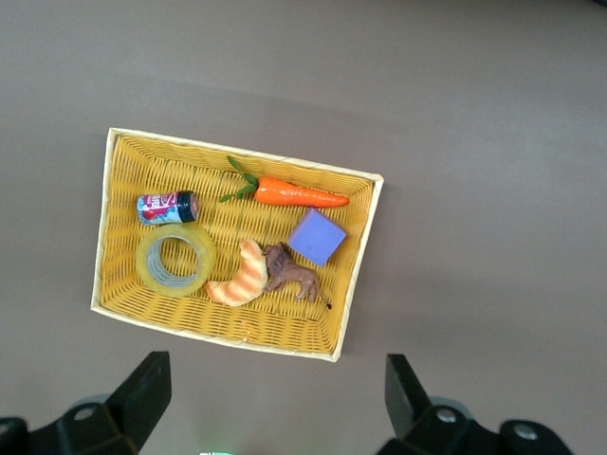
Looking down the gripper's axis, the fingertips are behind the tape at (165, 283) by 394 millimetres.
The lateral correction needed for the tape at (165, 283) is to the left.
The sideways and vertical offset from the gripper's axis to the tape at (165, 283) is 200 millimetres left and 70 millimetres down.
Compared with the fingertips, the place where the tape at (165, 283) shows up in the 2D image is higher.
